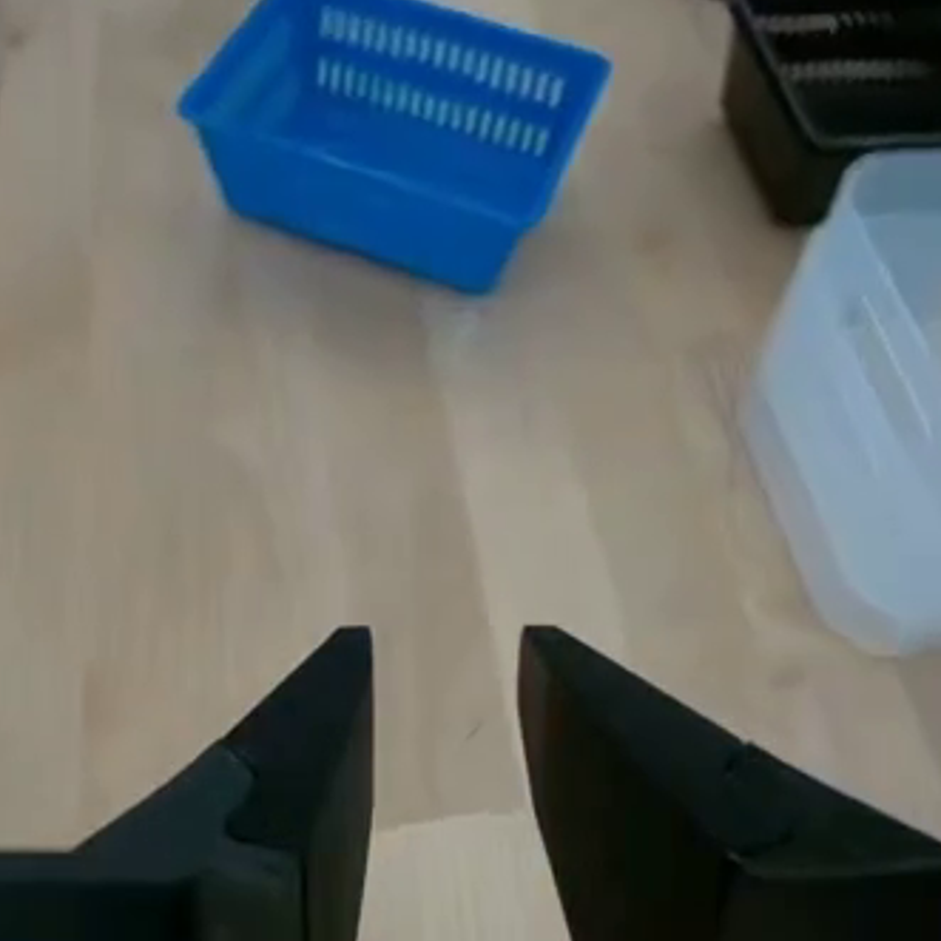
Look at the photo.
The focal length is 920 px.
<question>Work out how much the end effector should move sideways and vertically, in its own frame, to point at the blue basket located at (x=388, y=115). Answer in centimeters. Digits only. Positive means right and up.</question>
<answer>[0.4, 7.6]</answer>
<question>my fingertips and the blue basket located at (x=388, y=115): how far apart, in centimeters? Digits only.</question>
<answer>38.8</answer>
